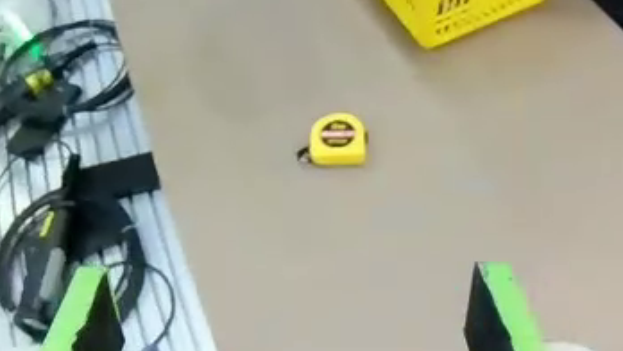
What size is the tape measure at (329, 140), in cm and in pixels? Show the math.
True size ≈ 6.2 cm
Opposite edges: (308, 140), (366, 140)
Size in pixels = 366 − 308 = 58 px
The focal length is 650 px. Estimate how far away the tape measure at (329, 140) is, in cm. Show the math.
Depth = focal length × true size / size in pixels = 650 × 6.2 / 58 = 69.5 cm
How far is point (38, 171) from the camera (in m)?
0.95
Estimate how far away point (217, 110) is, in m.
0.79
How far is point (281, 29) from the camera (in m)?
0.86
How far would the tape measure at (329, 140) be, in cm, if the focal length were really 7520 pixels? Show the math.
Depth = focal length × true size / size in pixels = 7520 × 6.2 / 58 = 803.9 cm
